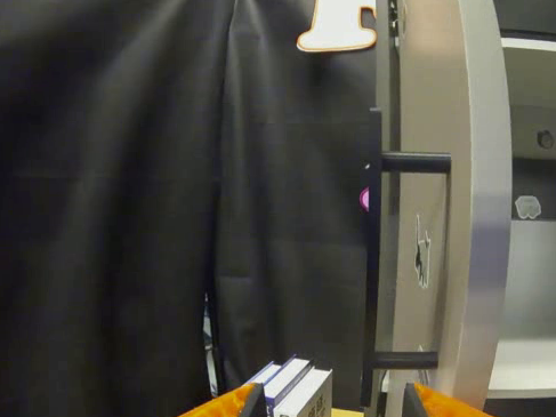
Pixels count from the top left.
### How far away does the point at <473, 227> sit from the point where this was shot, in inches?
4.1

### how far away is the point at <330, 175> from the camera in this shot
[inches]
29.4

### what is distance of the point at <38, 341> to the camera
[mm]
397

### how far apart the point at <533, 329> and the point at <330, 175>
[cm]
52.2

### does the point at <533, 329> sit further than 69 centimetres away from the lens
No.

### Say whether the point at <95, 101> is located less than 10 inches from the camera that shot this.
No.

